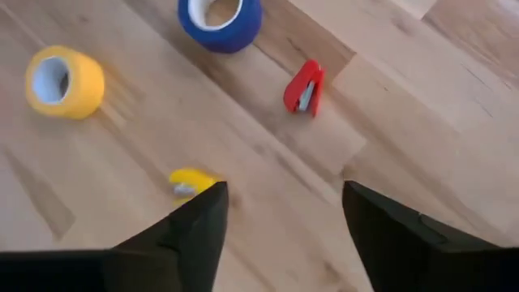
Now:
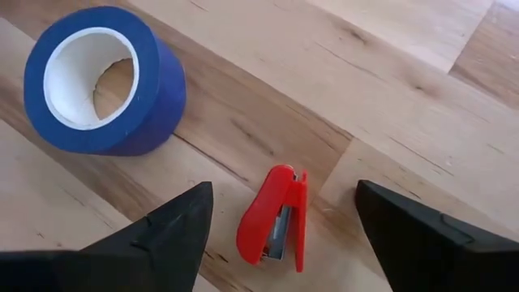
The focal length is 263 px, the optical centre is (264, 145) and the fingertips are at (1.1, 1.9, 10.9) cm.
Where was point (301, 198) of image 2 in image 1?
[320, 78]
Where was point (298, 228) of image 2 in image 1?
[316, 95]
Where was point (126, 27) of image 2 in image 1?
out of view
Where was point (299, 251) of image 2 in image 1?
[315, 106]
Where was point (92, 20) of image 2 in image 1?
out of view
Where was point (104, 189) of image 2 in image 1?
[208, 71]
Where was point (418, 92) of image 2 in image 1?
[398, 29]
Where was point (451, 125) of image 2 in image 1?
[414, 50]
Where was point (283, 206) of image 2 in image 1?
[311, 81]
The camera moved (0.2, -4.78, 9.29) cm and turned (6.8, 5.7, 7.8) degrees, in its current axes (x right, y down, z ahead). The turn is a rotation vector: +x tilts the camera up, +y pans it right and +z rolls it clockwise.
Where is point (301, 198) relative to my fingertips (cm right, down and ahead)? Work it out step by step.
Match in image 1: (320, 78)
Lens distortion: small
Corrected for the turn = (320, 78) rotated by (-6.8, -5.7, -7.8) degrees = (285, 106)
Disparity in y = 106 − 198 = -92 px
Pixels from centre = 106 − 145 = -39 px
Depth = (focal length × move down − pixels from centre × move ahead) / disparity = (263 × (-4.78) − (-39) × 9.29) / (-92) = (-1257.14 − (-362.31)) / (-92) = -894.83 / (-92) = 9.7 cm
Right of the camera = (x − centre x) × depth / focal length = (301 − 264) × 9.7 / 263 = 1.4 cm
Down from the camera = (y − centre y) × depth / focal length = (198 − 145) × 9.7 / 263 = 2.0 cm
From the fingertips = (right, down, depth) − fingertips = (1.4, 2.0, 9.7) − (1.1, 1.9, 10.9) = (0.3, 0.1, -1.2) cm
Between the fingers? yes
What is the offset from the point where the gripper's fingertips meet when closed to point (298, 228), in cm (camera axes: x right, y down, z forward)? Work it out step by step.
Match in image 1: (316, 95)
Lens distortion: small
Corrected for the turn = (316, 95) rotated by (-6.8, -5.7, -7.8) degrees = (284, 123)
Disparity in y = 123 − 228 = -105 px
Pixels from centre = 123 − 145 = -22 px
Depth = (focal length × move down − pixels from centre × move ahead) / disparity = (263 × (-4.78) − (-22) × 9.29) / (-105) = (-1257.14 − (-204.38)) / (-105) = -1052.76 / (-105) = 10.0 cm
Right of the camera = (x − centre x) × depth / focal length = (298 − 264) × 10.0 / 263 = 1.3 cm
Down from the camera = (y − centre y) × depth / focal length = (228 − 145) × 10.0 / 263 = 3.2 cm
From the fingertips = (right, down, depth) − fingertips = (1.3, 3.2, 10.0) − (1.1, 1.9, 10.9) = (0.2, 1.3, -0.9) cm
Between the fingers? yes
